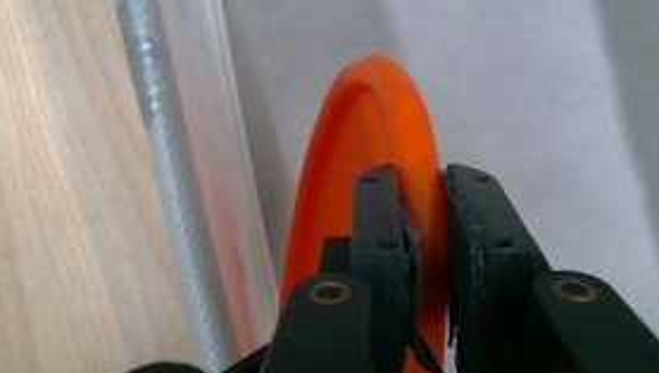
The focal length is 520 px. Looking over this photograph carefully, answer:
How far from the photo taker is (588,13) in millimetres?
274

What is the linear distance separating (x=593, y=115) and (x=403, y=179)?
0.212 metres

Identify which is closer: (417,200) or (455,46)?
(417,200)

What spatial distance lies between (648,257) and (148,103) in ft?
0.964

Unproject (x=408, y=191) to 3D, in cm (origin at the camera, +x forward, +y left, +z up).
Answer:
(10.7, -1.7, -0.1)

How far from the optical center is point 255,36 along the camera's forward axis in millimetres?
266

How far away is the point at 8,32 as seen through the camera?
260mm

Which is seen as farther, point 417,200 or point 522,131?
point 522,131

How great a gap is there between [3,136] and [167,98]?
228 millimetres

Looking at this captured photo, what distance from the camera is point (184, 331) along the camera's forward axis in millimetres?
267

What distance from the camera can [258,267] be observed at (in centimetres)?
26.7

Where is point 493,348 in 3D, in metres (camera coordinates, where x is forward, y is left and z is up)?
(0.076, -0.025, -0.024)

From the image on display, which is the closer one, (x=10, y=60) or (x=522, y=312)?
(x=522, y=312)

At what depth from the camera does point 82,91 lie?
0.860 feet

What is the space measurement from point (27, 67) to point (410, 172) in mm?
226

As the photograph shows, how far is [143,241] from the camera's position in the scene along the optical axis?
0.869 feet

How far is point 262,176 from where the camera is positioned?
26.7cm
